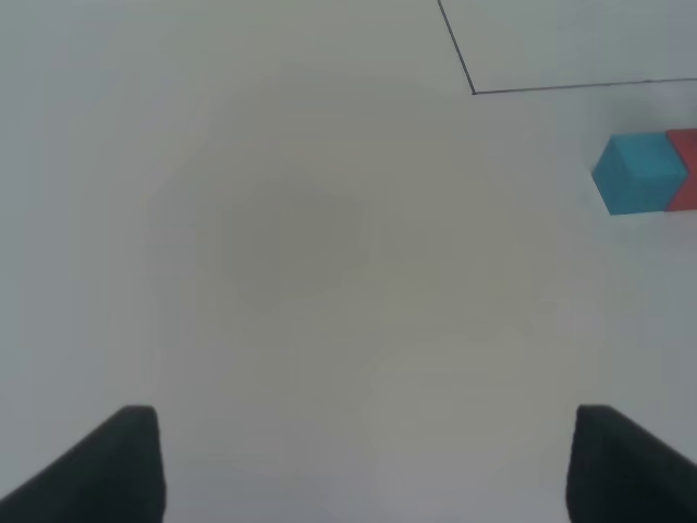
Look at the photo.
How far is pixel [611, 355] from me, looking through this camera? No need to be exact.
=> 0.39 m
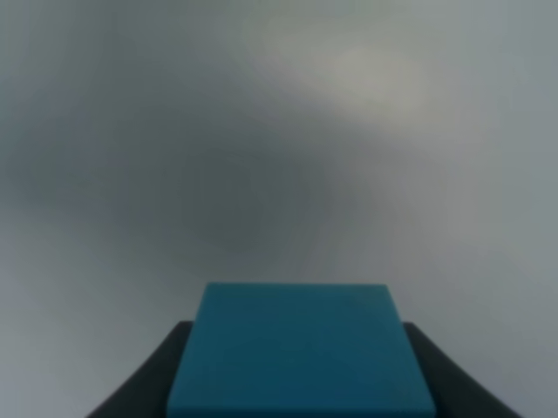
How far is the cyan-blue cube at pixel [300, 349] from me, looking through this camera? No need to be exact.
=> 0.10 m
